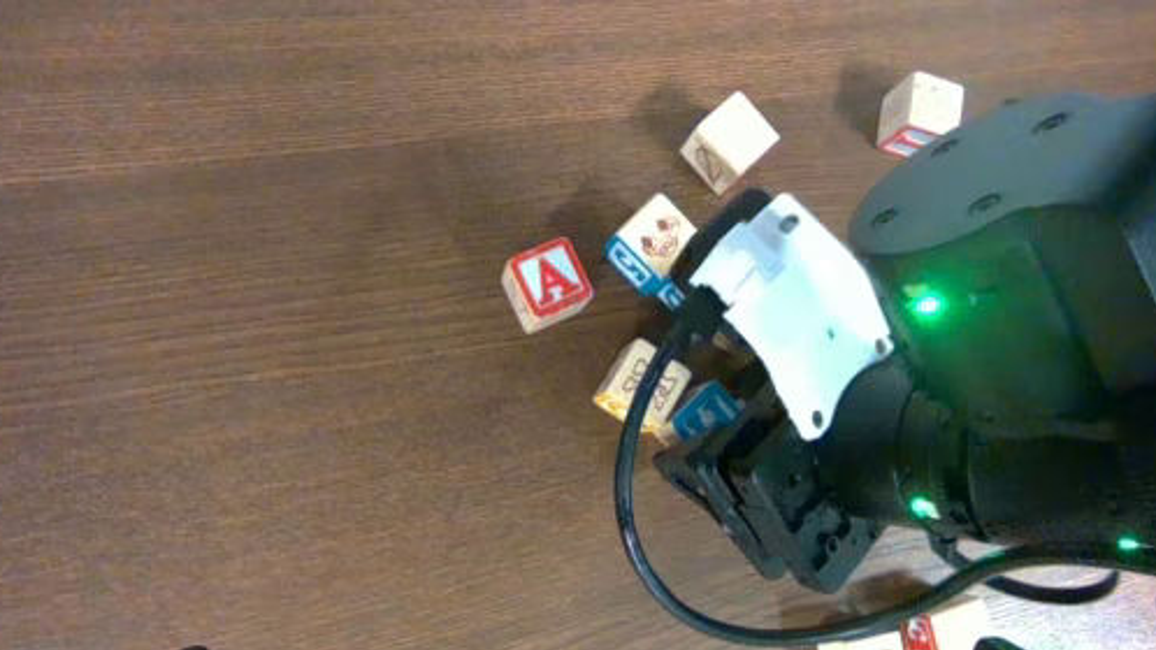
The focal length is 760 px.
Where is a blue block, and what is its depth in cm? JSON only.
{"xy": [646, 279], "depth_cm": 36.3}
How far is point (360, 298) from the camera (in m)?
0.349
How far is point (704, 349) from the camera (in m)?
0.380
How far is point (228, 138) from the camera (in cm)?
34.4
